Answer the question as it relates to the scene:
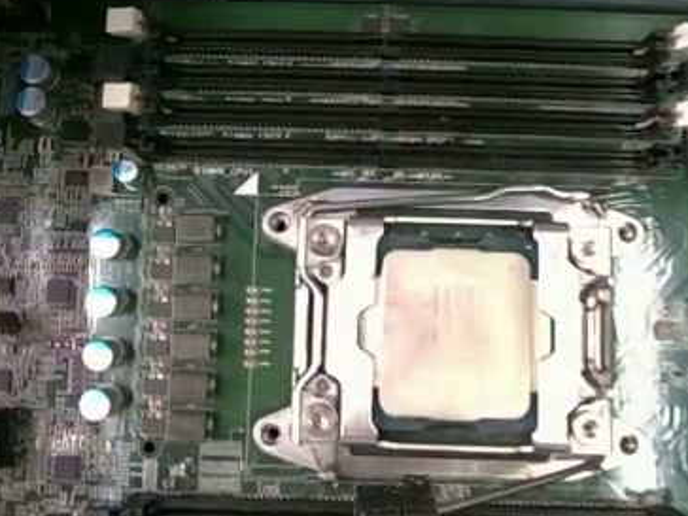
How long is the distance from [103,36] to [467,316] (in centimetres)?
12.5

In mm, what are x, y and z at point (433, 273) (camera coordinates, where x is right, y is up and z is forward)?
(23, -4, 194)

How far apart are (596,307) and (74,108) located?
0.492ft

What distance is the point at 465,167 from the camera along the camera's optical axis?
0.664ft

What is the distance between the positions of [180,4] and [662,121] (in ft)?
0.440

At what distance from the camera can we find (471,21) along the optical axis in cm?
20.4

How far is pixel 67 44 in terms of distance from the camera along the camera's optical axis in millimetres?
206

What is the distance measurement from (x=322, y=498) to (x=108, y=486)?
0.183ft

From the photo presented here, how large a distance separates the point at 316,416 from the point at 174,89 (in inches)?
3.75

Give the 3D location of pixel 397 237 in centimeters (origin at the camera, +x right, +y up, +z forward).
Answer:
(1.4, 0.6, 19.7)

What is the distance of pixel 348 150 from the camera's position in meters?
0.201

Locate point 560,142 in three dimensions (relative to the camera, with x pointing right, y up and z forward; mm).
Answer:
(59, 31, 203)

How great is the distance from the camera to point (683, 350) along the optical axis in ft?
0.658

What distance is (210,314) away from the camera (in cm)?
19.8

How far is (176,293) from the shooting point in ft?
0.646

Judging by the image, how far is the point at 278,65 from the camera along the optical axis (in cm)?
20.4

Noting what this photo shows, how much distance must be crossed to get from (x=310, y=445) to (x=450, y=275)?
0.057 meters

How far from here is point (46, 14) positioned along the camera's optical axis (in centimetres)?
20.7
